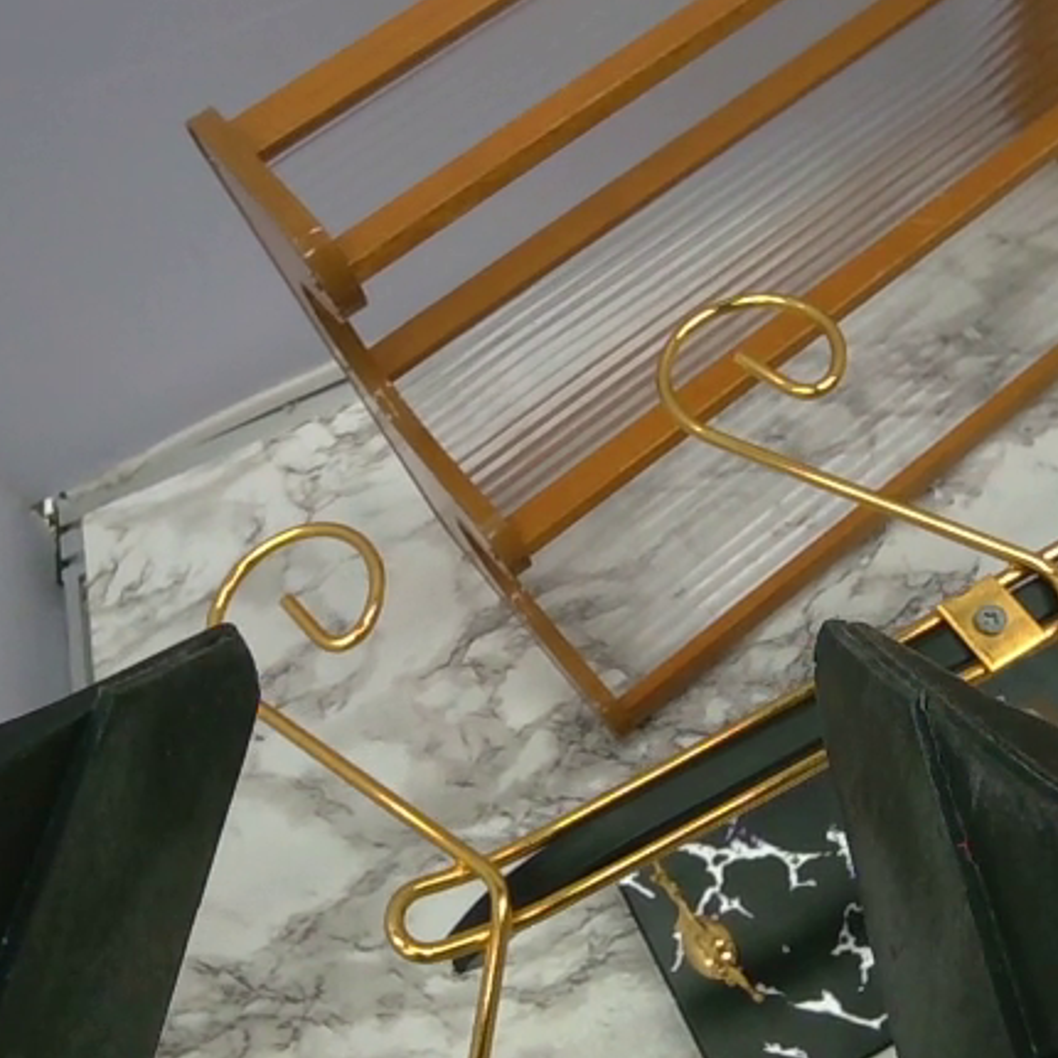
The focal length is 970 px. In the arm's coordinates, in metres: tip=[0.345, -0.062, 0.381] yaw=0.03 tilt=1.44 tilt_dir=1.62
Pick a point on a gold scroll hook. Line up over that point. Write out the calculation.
Gold scroll hook: pixel (468, 862)
Spot straight below the gripper: (620, 803)
Offset right in the image ≈ -0.034 m
Offset up in the image ≈ -0.012 m
Image right, in the arm's axes = (cos(yaw), sin(yaw)) = (cos(0.03), sin(0.03)) = (1.000, 0.030)
Image up, in the arm's axes = (-sin(yaw), cos(yaw)) = (-0.030, 1.000)
Move = offset right × image right + offset up × image up = -0.034 × (1.000, 0.030) + (-0.012) × (-0.030, 1.000) = (-0.034, -0.013) m
Target = tip + move = (0.345, -0.062) + (-0.034, -0.013) = (0.311, -0.075) m
Distance to move = √((-0.034)² + (-0.013)²) = 0.036 m
Already lined up (within 0.02 m)? 0.036 ≥ 0.02, so no
